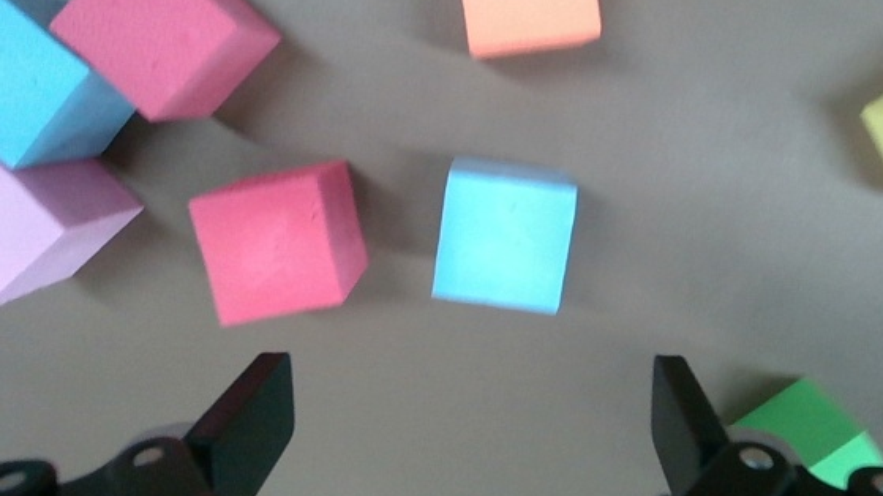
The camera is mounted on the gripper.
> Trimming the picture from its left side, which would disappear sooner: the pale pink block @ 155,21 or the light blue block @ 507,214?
the pale pink block
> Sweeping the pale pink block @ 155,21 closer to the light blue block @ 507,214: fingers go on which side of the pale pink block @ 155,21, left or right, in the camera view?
left
